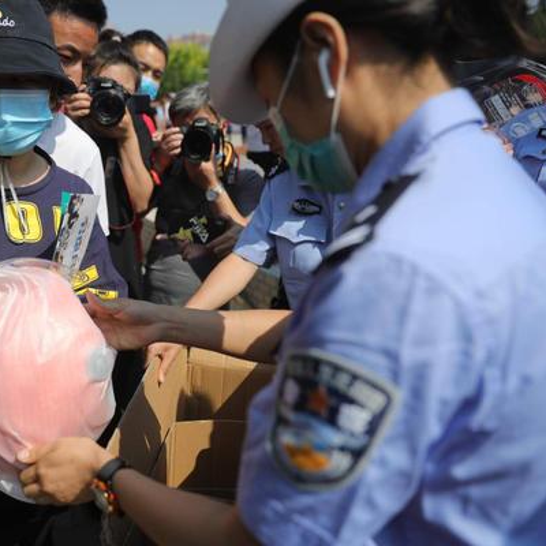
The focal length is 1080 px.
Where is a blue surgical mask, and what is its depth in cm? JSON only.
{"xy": [318, 153], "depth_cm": 106.3}
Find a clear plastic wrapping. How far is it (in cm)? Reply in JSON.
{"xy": [18, 363], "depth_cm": 117.6}
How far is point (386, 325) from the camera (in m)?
0.90
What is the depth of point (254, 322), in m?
1.53
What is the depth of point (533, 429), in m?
0.93
